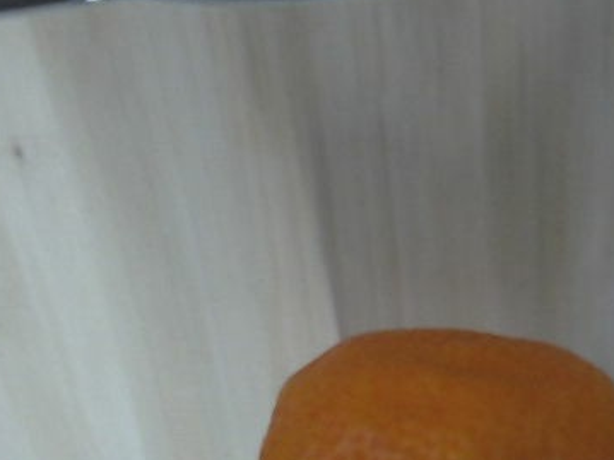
The range from the camera to the surface at (77,346) is 0.214 metres.
In terms of distance to the camera, between the surface at (455,153) and the surface at (305,455) the larger belongs to the surface at (455,153).
The surface at (560,274) has a depth from the camera of 0.181 metres.
From where the picture was taken, the surface at (4,153) is about 0.196 metres away.
